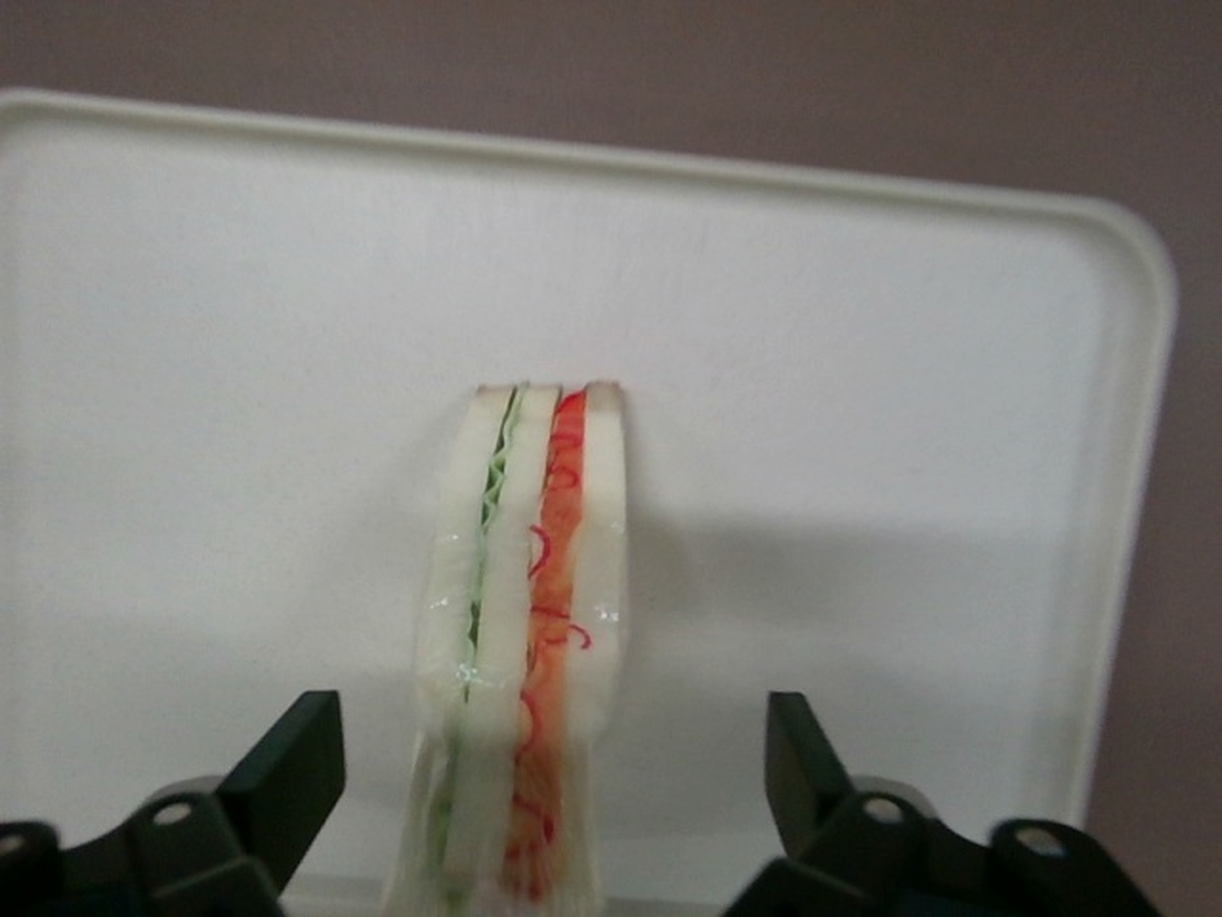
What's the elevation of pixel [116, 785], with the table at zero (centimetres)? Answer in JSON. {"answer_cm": 0.0}
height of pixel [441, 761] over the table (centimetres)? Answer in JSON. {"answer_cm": 7.7}
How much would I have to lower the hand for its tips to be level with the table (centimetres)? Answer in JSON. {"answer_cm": 8.1}
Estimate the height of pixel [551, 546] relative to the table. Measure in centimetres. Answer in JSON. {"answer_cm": 5.6}
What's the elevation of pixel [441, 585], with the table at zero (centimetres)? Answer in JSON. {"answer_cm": 6.0}
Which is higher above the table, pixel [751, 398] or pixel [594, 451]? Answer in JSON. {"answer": "pixel [594, 451]"}
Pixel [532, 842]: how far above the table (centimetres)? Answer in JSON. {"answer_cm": 8.4}
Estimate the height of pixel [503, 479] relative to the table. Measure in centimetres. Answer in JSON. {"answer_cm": 4.2}
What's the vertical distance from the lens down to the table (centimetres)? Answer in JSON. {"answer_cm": 23.7}
